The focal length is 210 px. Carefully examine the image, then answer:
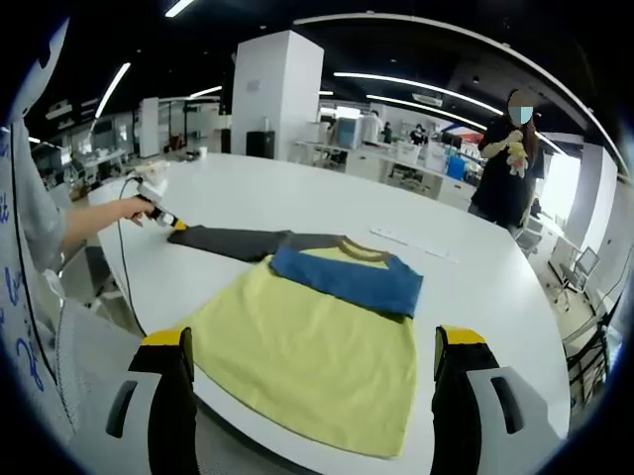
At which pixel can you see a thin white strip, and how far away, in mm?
(411, 242), 574 mm

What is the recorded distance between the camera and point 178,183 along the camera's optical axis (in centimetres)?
86.3

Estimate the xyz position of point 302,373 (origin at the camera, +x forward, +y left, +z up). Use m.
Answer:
(0.241, 0.015, -0.182)

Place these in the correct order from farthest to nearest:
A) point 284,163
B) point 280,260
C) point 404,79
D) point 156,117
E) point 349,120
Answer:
point 156,117, point 404,79, point 349,120, point 284,163, point 280,260

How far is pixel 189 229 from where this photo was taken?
521mm

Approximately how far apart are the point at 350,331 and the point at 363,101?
7224mm

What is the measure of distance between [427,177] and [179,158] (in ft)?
15.552

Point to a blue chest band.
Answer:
(347,277)

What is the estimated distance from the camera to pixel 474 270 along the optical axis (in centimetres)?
47.3

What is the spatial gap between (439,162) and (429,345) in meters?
2.430

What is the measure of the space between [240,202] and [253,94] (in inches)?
111.05

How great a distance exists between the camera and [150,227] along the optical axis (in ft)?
1.675

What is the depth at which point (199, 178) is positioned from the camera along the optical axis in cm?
93.3

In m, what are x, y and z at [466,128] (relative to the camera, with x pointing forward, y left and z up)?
(4.321, -4.504, 3.271)

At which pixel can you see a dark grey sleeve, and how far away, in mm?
[233,240], 498 mm

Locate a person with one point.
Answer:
[510, 158]

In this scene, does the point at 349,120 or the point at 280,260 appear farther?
the point at 349,120

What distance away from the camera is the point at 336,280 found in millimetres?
411

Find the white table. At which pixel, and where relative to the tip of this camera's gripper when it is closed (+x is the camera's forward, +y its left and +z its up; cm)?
[248,193], offset (65.7, 26.8, 23.3)

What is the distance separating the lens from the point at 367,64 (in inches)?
131.36

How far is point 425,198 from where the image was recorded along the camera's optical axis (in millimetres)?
983
